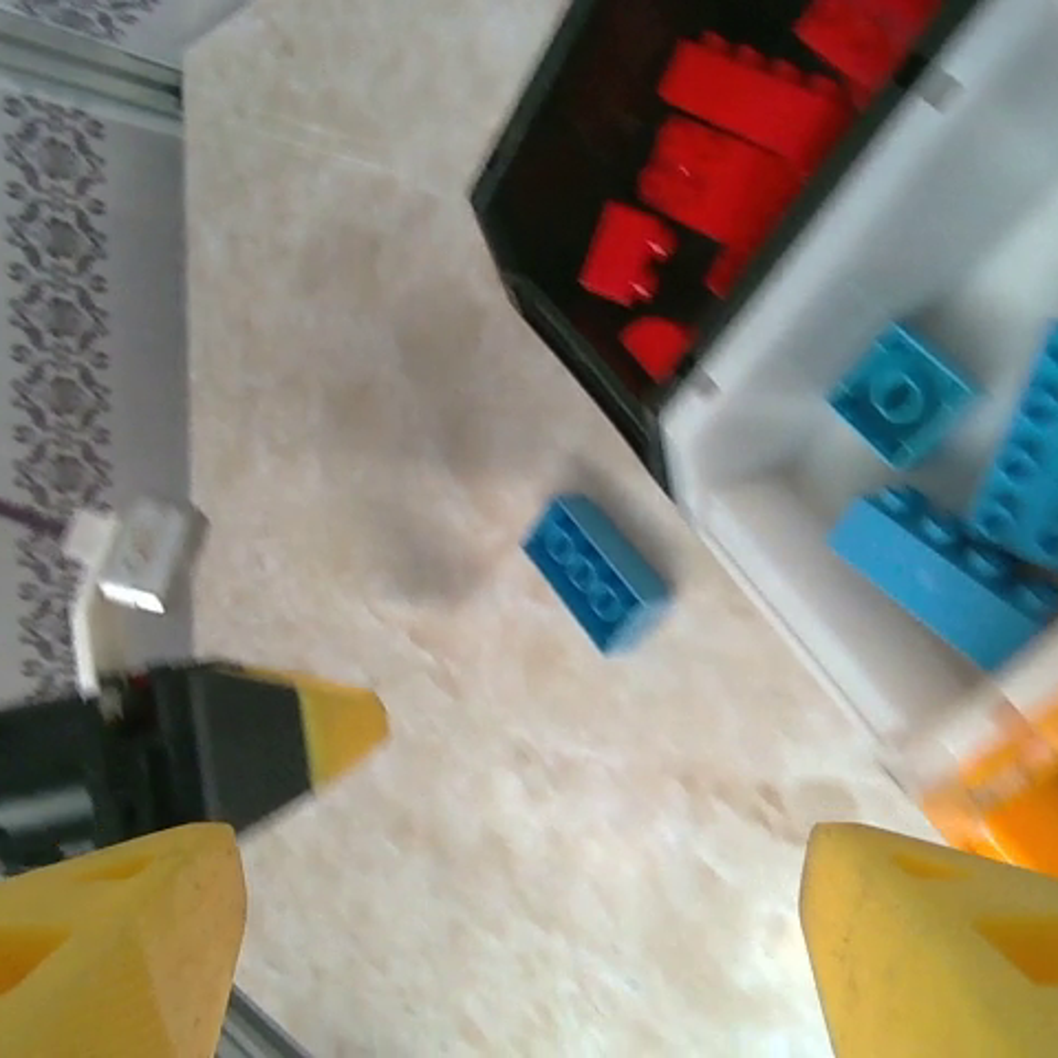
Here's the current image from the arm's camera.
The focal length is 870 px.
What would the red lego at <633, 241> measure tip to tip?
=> 3.3 centimeters.
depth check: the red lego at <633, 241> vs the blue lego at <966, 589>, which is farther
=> The red lego.
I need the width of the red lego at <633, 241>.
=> 2.4 centimeters.
